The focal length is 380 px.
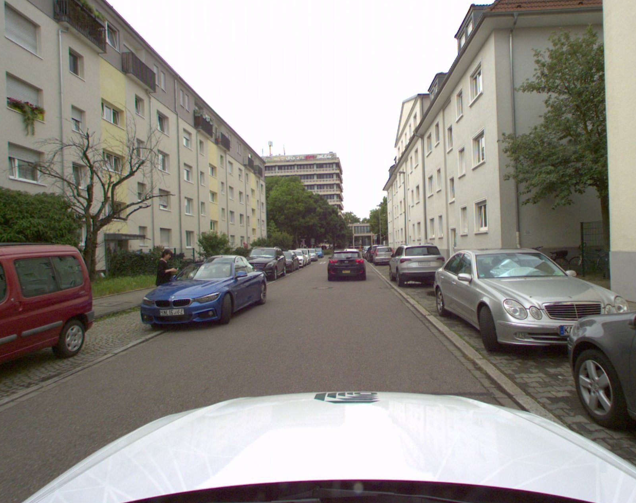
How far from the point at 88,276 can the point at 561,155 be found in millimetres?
13774

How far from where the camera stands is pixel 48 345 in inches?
233

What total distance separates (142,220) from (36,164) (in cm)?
1134

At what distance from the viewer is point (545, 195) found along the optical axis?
14.5 meters

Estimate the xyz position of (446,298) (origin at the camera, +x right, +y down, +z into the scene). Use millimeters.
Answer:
(2641, 936, 7663)

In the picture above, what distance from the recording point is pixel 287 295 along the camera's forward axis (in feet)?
42.3

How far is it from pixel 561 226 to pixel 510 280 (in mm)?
11884

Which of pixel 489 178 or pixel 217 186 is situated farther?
pixel 217 186

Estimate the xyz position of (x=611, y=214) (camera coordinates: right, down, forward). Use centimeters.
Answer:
(684, -85, 850)

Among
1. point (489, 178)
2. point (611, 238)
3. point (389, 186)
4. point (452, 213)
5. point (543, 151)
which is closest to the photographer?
point (611, 238)

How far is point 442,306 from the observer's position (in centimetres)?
816

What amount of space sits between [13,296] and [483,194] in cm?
1669

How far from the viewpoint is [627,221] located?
8.03 meters

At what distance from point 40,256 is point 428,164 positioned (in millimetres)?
26604

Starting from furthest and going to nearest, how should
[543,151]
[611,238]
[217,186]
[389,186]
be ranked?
[389,186]
[217,186]
[543,151]
[611,238]

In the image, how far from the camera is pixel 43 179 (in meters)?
17.5

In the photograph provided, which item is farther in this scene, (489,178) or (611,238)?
(489,178)

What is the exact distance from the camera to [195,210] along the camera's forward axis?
111ft

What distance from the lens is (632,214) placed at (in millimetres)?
7906

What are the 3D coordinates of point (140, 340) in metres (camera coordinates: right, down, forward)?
(-3.23, 1.61, 7.32)

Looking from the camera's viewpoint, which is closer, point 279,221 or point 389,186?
point 389,186

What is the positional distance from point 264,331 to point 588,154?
12.0 metres

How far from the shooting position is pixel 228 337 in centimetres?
714
